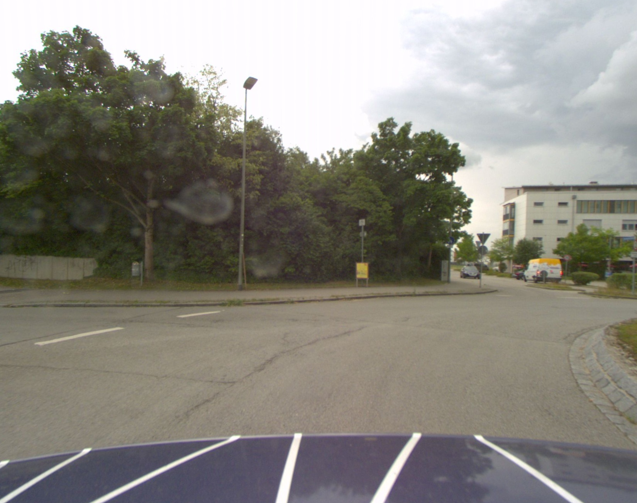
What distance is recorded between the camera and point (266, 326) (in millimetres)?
8148

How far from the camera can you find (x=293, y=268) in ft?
55.3

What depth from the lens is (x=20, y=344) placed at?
596cm

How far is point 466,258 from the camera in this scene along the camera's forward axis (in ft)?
246

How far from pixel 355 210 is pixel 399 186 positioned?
318 centimetres

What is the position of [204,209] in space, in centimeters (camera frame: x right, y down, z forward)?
(-592, -216, 1775)

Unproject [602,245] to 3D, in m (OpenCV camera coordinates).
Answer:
(36.33, -0.68, 47.63)

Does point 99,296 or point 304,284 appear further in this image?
point 304,284

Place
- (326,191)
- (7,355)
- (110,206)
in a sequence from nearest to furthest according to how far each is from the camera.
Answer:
(7,355) → (110,206) → (326,191)

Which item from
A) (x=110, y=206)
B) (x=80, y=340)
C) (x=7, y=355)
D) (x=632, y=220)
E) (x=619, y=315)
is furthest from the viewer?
(x=632, y=220)

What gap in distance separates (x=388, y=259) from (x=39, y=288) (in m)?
17.2

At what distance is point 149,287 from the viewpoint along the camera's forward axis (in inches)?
538

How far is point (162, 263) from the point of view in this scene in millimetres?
15968

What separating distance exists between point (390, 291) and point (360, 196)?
5400 millimetres

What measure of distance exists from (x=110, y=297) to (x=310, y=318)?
737 centimetres

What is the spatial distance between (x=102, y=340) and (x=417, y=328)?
667 centimetres

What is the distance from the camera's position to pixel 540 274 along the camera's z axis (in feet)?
95.6

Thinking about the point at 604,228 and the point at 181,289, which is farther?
the point at 604,228

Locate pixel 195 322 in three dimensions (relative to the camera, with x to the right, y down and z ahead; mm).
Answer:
(-3033, 1730, 8403)

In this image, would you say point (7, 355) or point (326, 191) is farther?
point (326, 191)

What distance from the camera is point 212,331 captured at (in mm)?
7422

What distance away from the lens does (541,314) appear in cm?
1147

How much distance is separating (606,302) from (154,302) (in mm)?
19542
